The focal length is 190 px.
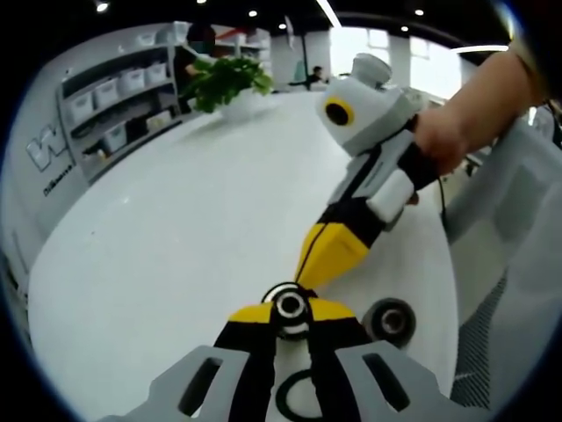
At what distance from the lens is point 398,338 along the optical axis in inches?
3.56

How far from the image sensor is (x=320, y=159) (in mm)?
320

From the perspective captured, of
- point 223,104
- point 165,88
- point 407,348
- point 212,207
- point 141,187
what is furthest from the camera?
point 165,88

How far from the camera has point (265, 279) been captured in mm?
160

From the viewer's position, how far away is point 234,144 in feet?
1.428

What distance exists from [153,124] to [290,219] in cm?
235.0

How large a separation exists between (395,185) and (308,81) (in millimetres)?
2001

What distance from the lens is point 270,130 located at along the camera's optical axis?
492 millimetres

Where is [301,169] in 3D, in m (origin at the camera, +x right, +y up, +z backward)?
(0.023, 0.076, -0.298)

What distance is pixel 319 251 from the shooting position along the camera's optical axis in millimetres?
112

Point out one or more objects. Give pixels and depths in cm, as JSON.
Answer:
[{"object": "metal wheel", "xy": [291, 304], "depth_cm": 12.0}]

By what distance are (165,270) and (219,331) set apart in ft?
0.328

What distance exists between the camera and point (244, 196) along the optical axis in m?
0.257

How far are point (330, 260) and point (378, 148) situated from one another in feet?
0.322

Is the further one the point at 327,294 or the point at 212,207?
the point at 212,207

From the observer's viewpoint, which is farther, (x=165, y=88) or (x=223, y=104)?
(x=165, y=88)

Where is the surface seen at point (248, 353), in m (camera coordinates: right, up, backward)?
(-0.015, -0.053, -0.056)

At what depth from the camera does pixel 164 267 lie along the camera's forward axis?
0.571 feet
